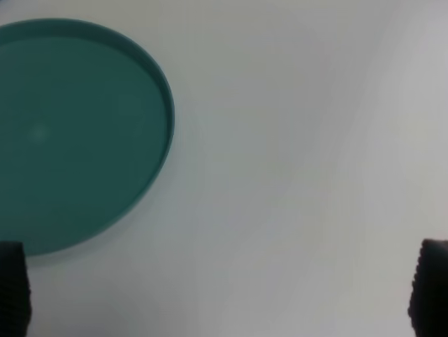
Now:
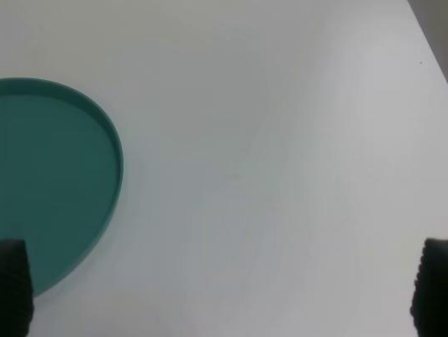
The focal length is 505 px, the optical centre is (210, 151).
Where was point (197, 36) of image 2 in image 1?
[264, 3]
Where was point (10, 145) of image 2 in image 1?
[61, 89]
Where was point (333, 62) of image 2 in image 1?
[404, 53]
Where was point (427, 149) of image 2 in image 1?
out of view
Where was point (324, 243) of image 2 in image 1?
[368, 242]
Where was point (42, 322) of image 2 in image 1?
[75, 273]
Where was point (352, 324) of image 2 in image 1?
[387, 330]
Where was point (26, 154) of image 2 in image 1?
[76, 101]
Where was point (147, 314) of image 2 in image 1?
[179, 283]
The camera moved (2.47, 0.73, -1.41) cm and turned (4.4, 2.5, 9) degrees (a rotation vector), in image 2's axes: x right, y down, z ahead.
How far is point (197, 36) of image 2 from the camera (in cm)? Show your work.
Match in image 1: (264, 3)
Lens distortion: small
Corrected for the turn = (264, 3) rotated by (-4.4, -2.5, -9) degrees = (221, 40)
Disparity in x = 221 - 197 = 24 px
Pixels from centre = 221 - 210 = 11 px
Depth = (focal length × move right - pixels from centre × move ahead) / disparity = (505 × 2.47 - 11 × (-1.41)) / 24 = (1247.35 - (-15.51)) / 24 = 1262.86 / 24 = 52.6 cm
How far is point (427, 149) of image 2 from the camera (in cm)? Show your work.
Match in image 1: out of view, so can't triangulate
Estimated depth ≈ 43.9 cm
